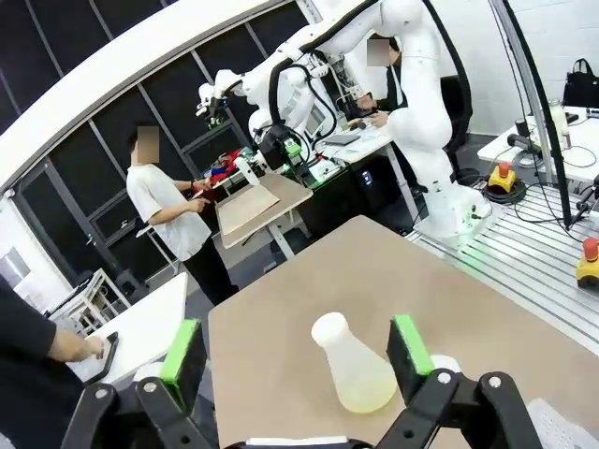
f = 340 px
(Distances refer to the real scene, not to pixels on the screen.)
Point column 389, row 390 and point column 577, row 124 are 4.2 feet apart.
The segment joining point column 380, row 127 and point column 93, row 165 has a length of 14.4 feet.
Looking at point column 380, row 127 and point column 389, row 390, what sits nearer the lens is point column 389, row 390.
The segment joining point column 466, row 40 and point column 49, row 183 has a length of 19.5 feet.
